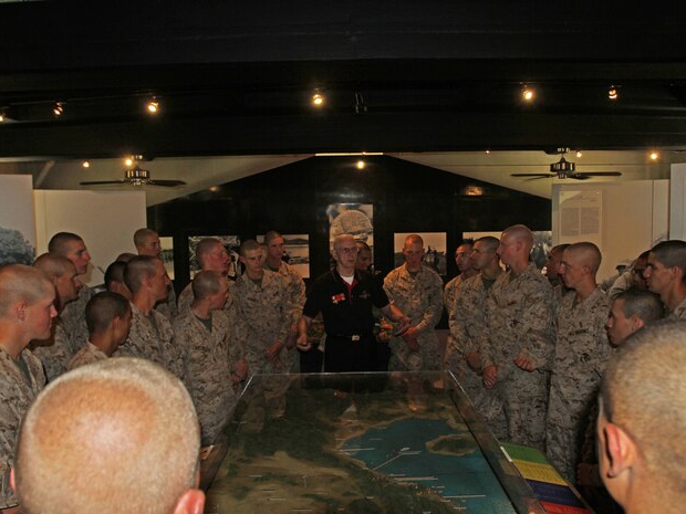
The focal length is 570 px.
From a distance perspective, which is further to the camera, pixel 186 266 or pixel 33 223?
pixel 186 266

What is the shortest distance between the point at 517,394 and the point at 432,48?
8.76 feet

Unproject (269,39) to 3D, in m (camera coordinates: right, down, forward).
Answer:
(-0.39, -1.15, 3.03)

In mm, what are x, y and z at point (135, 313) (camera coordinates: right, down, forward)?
(-1280, 348, 3559)

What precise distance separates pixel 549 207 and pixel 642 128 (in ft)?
11.7

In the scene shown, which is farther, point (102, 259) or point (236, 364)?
point (102, 259)

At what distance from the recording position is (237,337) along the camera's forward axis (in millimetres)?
4902

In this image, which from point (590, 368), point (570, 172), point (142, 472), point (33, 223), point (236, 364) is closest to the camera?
point (142, 472)

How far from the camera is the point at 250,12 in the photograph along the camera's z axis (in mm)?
3012

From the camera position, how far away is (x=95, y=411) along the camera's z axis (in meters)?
0.89

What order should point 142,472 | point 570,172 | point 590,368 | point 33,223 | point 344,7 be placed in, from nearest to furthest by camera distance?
point 142,472
point 344,7
point 590,368
point 33,223
point 570,172

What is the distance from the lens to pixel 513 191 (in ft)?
29.8

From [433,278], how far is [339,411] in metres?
3.21

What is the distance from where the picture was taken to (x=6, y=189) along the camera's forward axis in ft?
20.0

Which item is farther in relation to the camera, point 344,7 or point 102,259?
point 102,259

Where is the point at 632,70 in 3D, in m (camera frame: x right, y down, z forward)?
(1.76, -1.14, 3.48)

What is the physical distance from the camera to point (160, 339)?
11.9ft

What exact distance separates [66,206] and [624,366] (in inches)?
284

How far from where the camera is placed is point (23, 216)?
623 centimetres

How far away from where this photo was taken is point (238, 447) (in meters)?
2.85

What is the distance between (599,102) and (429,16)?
10.4ft

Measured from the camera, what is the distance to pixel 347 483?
2.42 m

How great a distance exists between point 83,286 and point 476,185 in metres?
6.21
